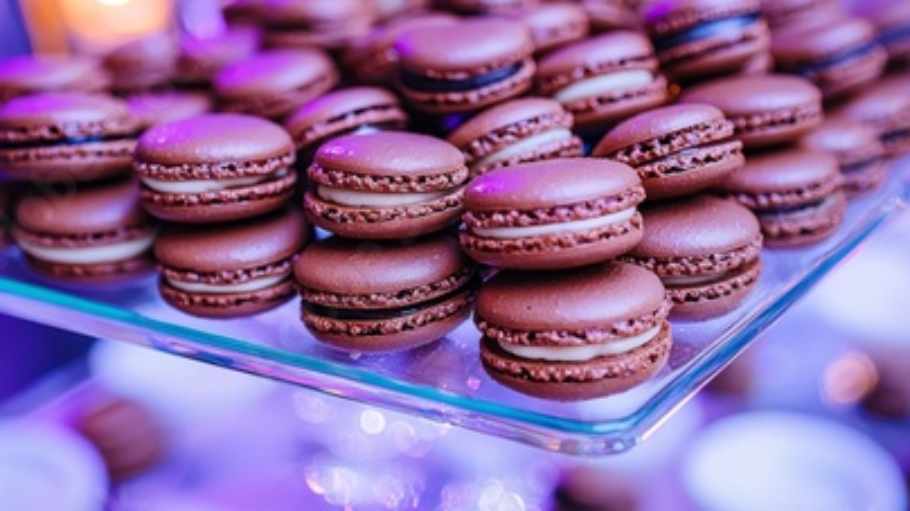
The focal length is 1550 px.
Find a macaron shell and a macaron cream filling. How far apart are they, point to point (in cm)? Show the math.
Macaron shell: at (577, 372), depth ≈ 38.0 cm
Macaron cream filling: at (582, 347), depth ≈ 38.2 cm
Gap across the image ≈ 0.6 cm
Depth gap = 38.2 − 38.0 = 0.2 cm
Total distance = √(gap across the image² + depth gap²) = √(0.6² + 0.2²) = 0.6 cm
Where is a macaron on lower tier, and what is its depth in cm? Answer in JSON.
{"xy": [573, 329], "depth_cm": 38.1}
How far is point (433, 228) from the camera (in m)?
0.412
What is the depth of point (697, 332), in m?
0.401
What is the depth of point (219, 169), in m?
0.431
